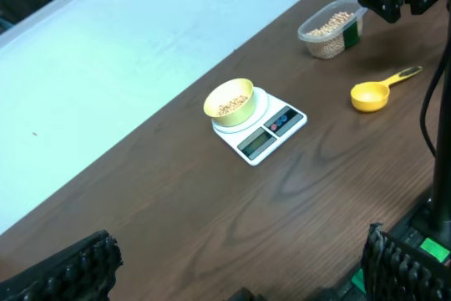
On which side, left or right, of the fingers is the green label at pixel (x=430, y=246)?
I'd say right.

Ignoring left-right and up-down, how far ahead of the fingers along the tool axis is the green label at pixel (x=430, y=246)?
The green label at pixel (x=430, y=246) is 0.161 m ahead.

